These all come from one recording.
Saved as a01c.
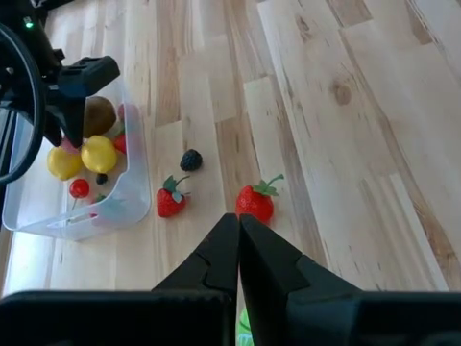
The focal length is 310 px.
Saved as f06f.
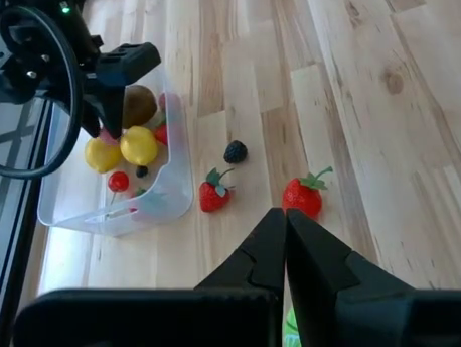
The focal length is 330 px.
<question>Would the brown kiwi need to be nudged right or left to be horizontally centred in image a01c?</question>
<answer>Right</answer>
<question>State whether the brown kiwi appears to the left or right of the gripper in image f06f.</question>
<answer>Left</answer>
